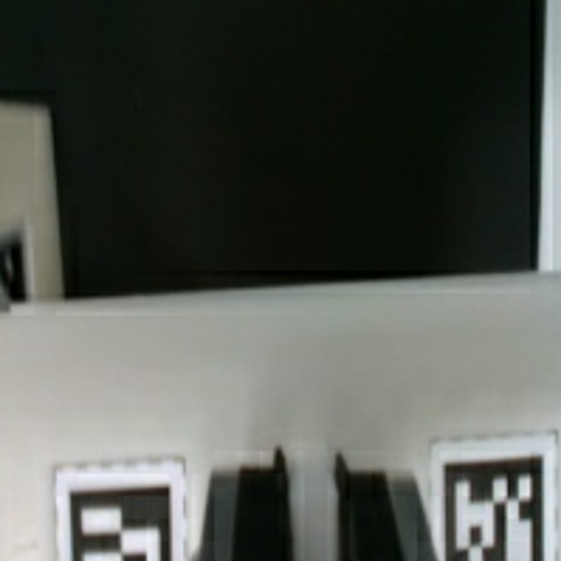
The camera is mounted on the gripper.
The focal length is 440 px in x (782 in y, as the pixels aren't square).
Input: For the point at x=23, y=424 and the point at x=429, y=102, which is farther from the camera?
Output: The point at x=429, y=102
Input: the point at x=243, y=88 further than 300 mm from cam
Answer yes or no.
Output: No
Input: Determine whether the point at x=23, y=71 is positioned at a distance of less than 330 mm from the camera. Answer yes or no.
Output: Yes
Input: How far would I have to move to get from the point at x=429, y=102 to the point at x=497, y=128 in a straight line? No need to be exact.
Output: 22 mm
Input: depth of the point at x=475, y=193
No need to be exact.
Output: 144 mm
Input: how far away is the point at x=353, y=100 from the camera in this shot
No need to be exact.
Output: 143 mm
Input: distance the point at x=475, y=193 and the point at x=23, y=71
No need to be exact.
Output: 150 mm
Input: What's the distance to the point at x=497, y=128 from the camera position? No need to be exact.
Output: 141 mm
